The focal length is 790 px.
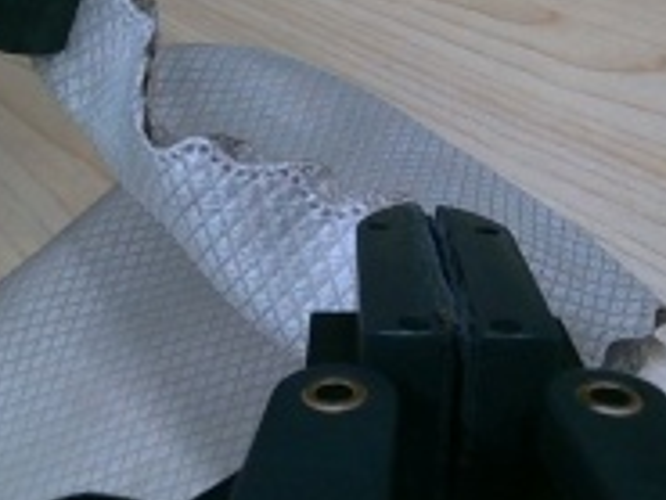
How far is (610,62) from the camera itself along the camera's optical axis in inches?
7.78

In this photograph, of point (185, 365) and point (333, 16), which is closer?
point (185, 365)

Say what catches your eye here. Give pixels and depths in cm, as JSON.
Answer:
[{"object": "fabric", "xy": [120, 357], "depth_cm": 17.2}]

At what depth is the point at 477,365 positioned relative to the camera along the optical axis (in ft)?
0.25

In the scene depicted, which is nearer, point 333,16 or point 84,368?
point 84,368

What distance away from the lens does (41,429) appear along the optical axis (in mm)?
169

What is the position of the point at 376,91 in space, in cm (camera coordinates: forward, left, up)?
(20.9, -1.2, 4.2)

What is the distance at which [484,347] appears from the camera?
76mm

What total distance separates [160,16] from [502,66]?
0.11m

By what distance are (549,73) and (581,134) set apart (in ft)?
0.07

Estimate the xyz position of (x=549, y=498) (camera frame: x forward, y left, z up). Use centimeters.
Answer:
(7.4, -2.1, -2.4)

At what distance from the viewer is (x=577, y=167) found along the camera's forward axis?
18.2 centimetres

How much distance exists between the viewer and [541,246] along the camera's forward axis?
154mm

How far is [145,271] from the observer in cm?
17.9

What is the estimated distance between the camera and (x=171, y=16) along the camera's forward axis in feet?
0.80

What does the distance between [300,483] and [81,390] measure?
0.402 feet

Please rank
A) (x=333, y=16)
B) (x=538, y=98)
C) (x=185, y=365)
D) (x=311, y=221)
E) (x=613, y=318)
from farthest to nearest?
(x=333, y=16)
(x=538, y=98)
(x=185, y=365)
(x=613, y=318)
(x=311, y=221)
